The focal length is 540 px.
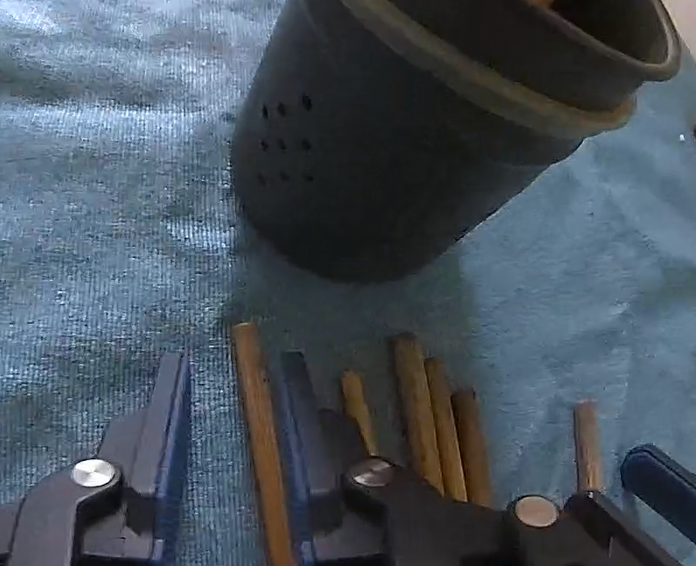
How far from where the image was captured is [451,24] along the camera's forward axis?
0.252 ft

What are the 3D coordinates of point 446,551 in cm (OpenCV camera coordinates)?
(1.6, 3.8, 7.0)

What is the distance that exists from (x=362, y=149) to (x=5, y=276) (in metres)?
0.094

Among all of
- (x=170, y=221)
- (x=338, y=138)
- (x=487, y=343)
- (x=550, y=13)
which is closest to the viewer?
(x=550, y=13)

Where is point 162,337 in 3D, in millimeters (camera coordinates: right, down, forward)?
(-46, 14, 129)

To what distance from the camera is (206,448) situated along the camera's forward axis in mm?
124

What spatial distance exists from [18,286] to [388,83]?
0.102 metres

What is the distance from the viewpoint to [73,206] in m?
0.131

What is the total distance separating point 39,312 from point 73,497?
0.066 m

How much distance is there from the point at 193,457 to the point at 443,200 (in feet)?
0.274

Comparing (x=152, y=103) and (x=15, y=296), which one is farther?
(x=152, y=103)

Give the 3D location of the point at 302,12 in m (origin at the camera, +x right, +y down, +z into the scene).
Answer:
(-0.007, -0.054, 0.098)

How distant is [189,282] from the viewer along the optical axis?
13.7 cm

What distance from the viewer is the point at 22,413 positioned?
0.108m

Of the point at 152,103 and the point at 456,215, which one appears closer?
the point at 456,215

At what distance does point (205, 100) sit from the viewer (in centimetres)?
16.0

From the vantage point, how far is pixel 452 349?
0.163m

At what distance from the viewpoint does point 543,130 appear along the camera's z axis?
9.2 centimetres

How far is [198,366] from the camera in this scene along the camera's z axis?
0.131m

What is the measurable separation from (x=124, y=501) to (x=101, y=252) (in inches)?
3.03

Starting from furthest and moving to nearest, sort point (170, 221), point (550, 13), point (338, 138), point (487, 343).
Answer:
point (487, 343) → point (170, 221) → point (338, 138) → point (550, 13)

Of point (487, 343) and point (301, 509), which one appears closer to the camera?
point (301, 509)

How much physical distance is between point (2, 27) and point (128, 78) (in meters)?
0.053
